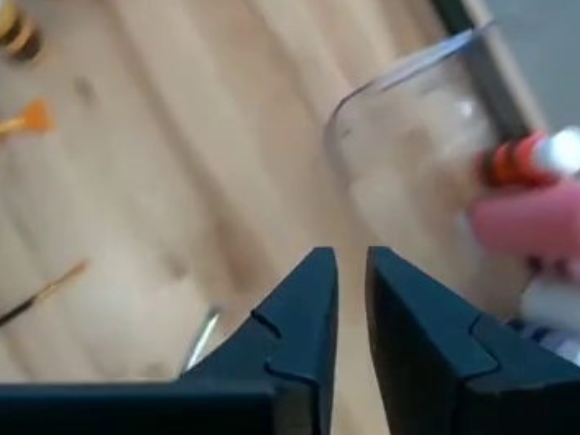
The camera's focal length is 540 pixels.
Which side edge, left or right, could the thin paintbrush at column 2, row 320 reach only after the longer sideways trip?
Right.
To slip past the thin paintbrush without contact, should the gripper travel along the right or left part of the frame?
Right.
